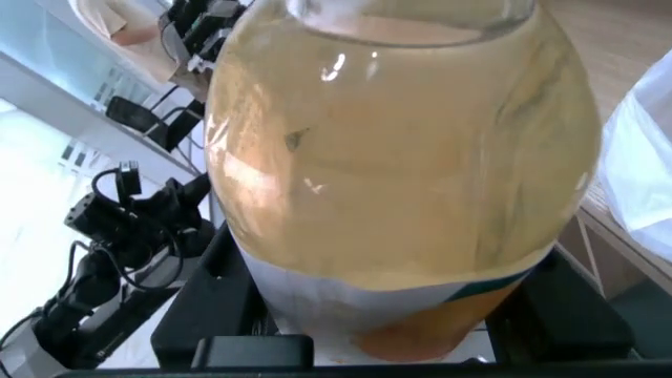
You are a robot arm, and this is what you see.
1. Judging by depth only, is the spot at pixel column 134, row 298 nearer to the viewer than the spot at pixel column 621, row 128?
no
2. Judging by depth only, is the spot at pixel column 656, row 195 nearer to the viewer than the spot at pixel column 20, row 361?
yes
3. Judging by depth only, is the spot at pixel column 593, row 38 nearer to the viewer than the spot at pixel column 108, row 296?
no
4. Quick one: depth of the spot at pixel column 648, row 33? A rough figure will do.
479mm
